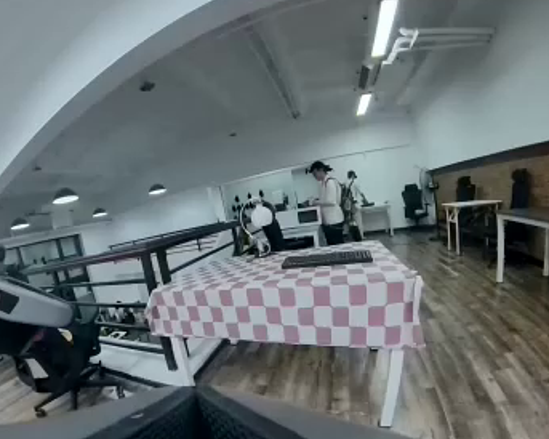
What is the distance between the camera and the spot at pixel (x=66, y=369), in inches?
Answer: 35.9 inches
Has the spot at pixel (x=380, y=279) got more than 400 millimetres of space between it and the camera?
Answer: Yes
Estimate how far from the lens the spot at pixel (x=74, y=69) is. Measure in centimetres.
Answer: 135.6 centimetres
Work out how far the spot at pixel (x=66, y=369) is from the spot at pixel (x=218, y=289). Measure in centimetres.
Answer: 112.1 centimetres
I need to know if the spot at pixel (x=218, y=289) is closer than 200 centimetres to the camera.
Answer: Yes
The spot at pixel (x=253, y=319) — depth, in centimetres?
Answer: 108.3 centimetres
